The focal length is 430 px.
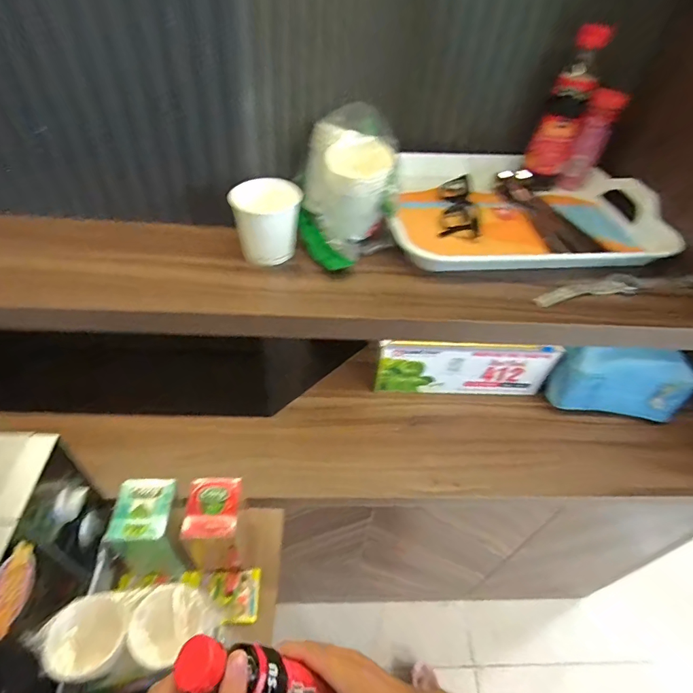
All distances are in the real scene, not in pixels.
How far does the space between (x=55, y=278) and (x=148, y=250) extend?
98mm

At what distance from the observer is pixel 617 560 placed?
1.04m

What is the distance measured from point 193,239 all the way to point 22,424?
21.21 inches

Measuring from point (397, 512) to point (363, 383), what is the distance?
27.8 cm

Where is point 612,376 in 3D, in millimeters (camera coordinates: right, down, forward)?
(547, 62, 878)

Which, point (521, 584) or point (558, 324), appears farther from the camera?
point (521, 584)

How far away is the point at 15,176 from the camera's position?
691 mm

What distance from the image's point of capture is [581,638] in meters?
1.42

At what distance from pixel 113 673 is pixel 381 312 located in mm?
446

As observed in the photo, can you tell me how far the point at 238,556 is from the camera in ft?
2.16

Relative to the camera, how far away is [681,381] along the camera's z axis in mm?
862

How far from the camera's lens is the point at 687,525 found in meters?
0.86

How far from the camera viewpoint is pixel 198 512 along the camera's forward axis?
56.4 cm

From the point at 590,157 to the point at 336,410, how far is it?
0.62 m

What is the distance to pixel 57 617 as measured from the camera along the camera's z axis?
1.392 ft

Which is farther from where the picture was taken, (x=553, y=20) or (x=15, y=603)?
(x=553, y=20)

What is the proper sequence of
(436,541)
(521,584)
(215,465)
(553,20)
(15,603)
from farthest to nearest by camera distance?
(521,584) > (436,541) > (215,465) > (553,20) > (15,603)

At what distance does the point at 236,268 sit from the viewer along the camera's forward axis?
1.619ft

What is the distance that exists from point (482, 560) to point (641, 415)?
1.649ft

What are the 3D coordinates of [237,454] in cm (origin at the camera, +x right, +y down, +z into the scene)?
(-20.0, 19.8, 78.2)

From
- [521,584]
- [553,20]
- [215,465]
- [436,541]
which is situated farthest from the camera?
[521,584]

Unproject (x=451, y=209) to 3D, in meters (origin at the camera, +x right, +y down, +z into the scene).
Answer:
(0.148, -0.193, 0.602)

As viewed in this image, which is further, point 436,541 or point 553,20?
point 436,541
